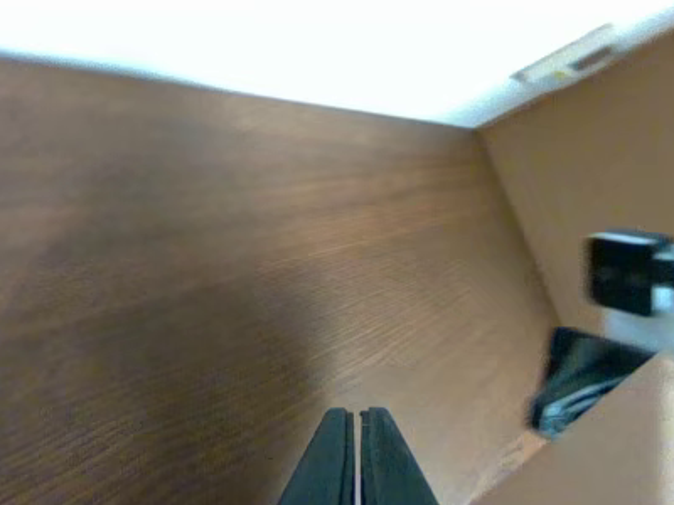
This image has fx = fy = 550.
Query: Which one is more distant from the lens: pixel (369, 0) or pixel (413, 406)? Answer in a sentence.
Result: Of the pair pixel (369, 0) and pixel (413, 406), the one farther out is pixel (413, 406).
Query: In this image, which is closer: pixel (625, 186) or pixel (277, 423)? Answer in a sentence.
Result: Comparing pixel (625, 186) and pixel (277, 423), the smaller distance from the camera belongs to pixel (277, 423).
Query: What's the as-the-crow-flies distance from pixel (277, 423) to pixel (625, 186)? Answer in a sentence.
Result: Measured in 3D, the distance from pixel (277, 423) to pixel (625, 186) is 27.6 inches.
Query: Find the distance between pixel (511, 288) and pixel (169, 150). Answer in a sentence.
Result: The distance separating pixel (511, 288) and pixel (169, 150) is roughly 22.0 inches.
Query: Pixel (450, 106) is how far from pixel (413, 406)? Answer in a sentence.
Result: A string stretched from pixel (413, 406) to pixel (450, 106) would measure 16.7 inches.
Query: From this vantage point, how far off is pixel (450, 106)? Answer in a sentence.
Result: Measured from the camera, pixel (450, 106) is 28.5 inches away.
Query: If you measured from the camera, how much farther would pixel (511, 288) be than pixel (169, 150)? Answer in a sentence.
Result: Measured from the camera, pixel (511, 288) sits behind pixel (169, 150) by 16.3 inches.
